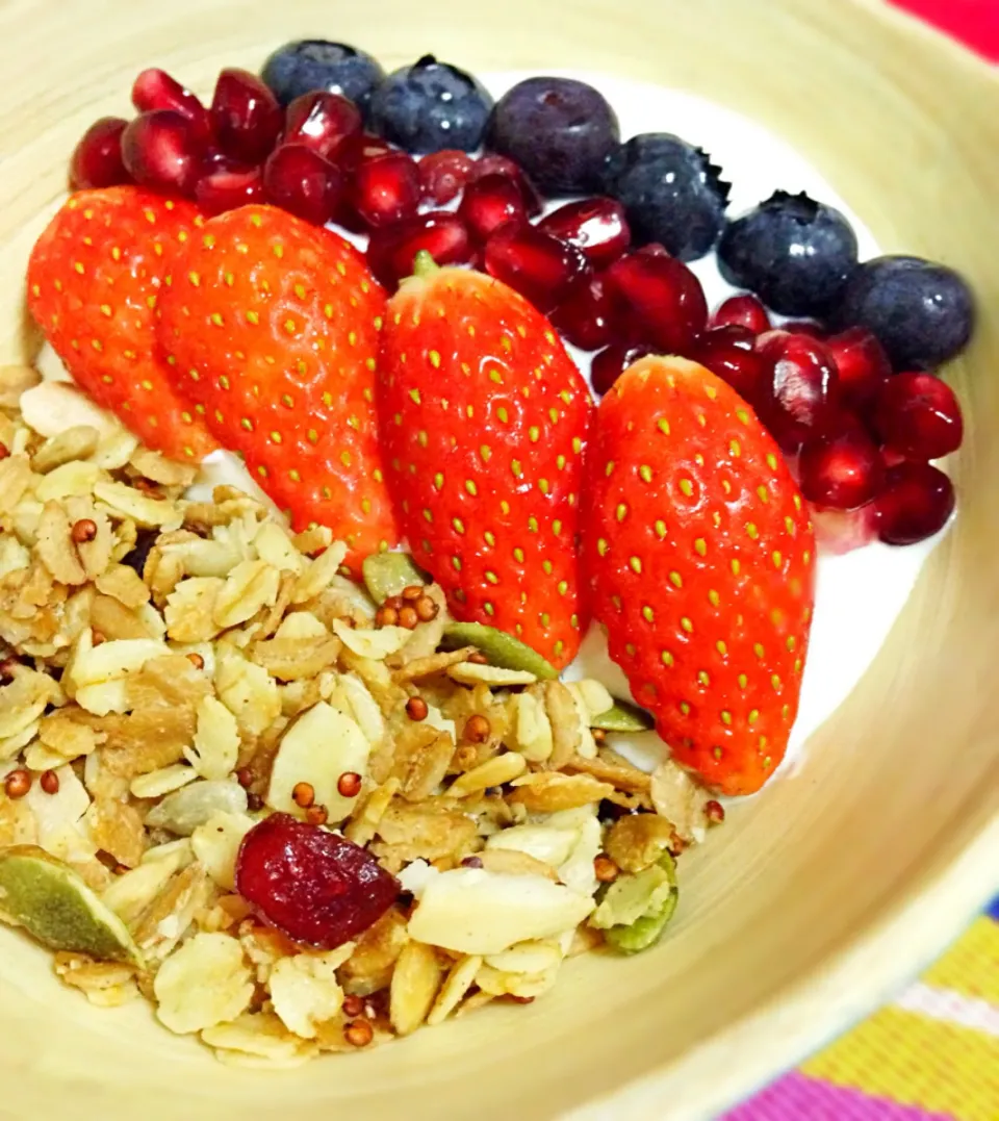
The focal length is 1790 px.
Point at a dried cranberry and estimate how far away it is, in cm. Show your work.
Pixel: (312, 883)
Edge pixels: (239, 848), (382, 914)
Apparent size = √((382 - 239)² + (914 - 848)²) = 157 px
Physical size ≈ 1.5 cm
Depth = focal length × physical size / apparent size = 1790 × 1.5 / 157 = 17.1 cm
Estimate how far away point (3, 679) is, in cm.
18.7
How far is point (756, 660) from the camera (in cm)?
17.4
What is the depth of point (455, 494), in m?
0.181
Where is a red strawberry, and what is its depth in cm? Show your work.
Pixel: (700, 566)
Edge pixels: (661, 358), (744, 791)
Apparent size = √((744 - 661)² + (791 - 358)²) = 441 px
Physical size ≈ 4.3 cm
Depth = focal length × physical size / apparent size = 1790 × 4.3 / 441 = 17.5 cm
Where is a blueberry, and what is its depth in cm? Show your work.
Pixel: (790, 253)
Edge pixels: (719, 245), (855, 262)
Apparent size = √((855 - 719)² + (262 - 245)²) = 137 px
Physical size ≈ 1.5 cm
Depth = focal length × physical size / apparent size = 1790 × 1.5 / 137 = 19.6 cm
